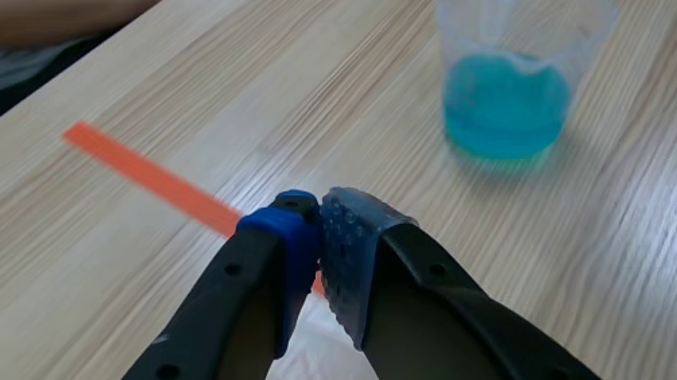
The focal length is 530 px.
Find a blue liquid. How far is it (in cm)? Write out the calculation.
Location: (503, 112)
Opposite edges: (444, 97), (563, 121)
Apparent span = sqrt((563 - 444)^2 + (121 - 97)^2) = 121 px
Physical span: about 7.3 cm
Distance from the camera = focal length * physical span / apparent span = 530 * 7.3 / 121 = 32.0 cm
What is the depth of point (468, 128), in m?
0.33
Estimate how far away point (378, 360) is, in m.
0.10
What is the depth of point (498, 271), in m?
0.30
